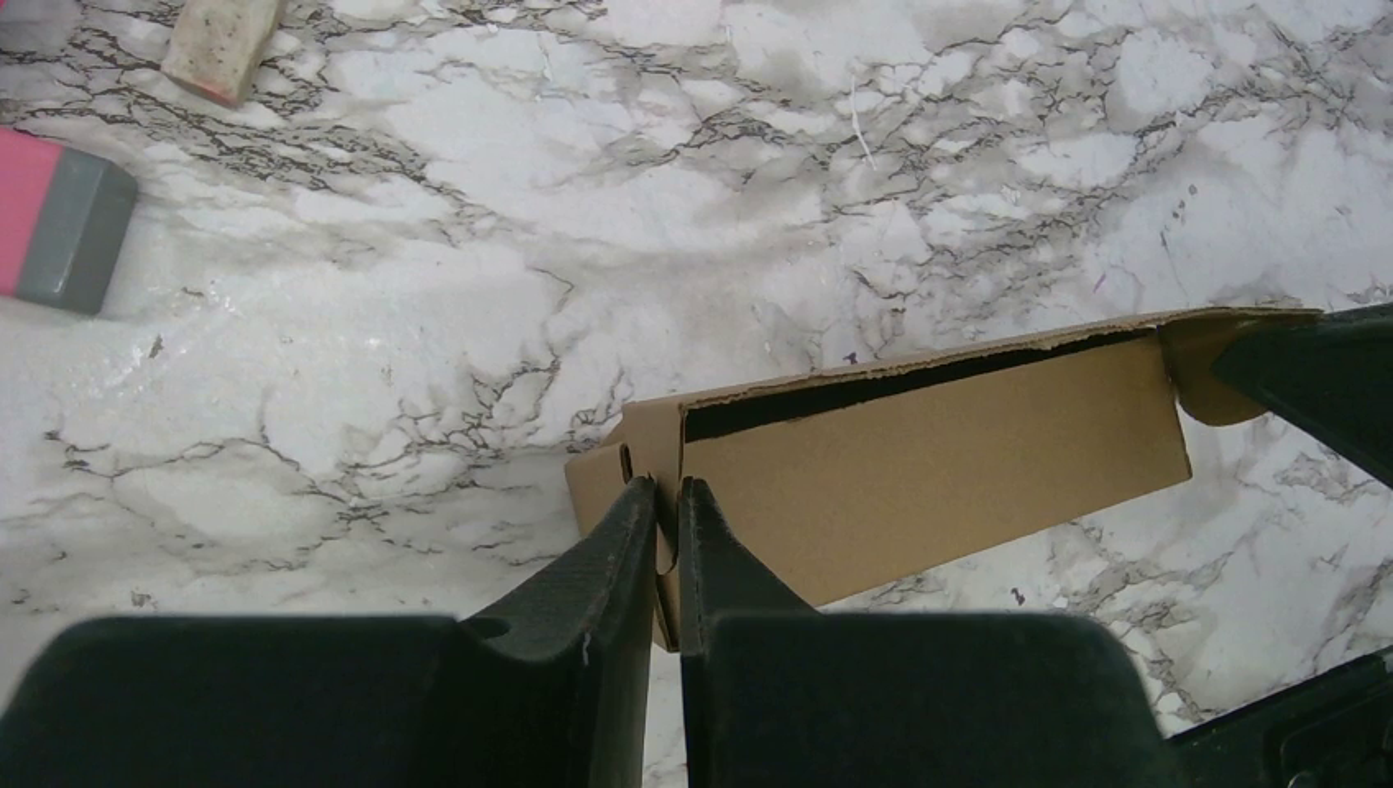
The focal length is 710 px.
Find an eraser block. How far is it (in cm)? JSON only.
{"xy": [64, 189], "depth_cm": 18.8}
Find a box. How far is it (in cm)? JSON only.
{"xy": [882, 467], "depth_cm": 18.7}
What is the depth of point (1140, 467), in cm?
21.8
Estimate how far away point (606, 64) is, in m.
0.260
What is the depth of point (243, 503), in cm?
21.9
